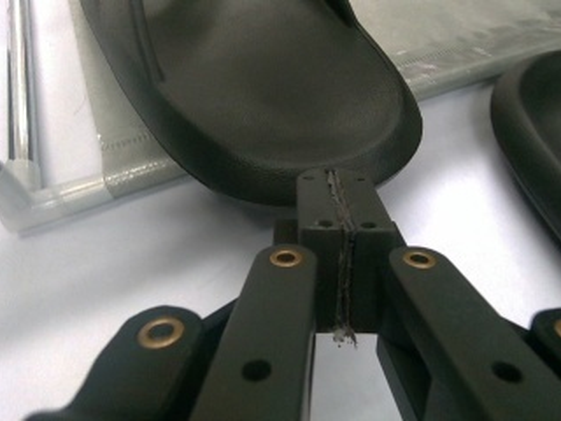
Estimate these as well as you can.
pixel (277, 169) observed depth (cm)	10.8
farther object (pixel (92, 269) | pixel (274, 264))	pixel (92, 269)
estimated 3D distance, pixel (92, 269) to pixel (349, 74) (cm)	11.8
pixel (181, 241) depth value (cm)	13.9
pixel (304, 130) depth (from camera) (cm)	12.5
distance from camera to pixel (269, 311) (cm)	6.2
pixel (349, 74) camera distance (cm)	14.7
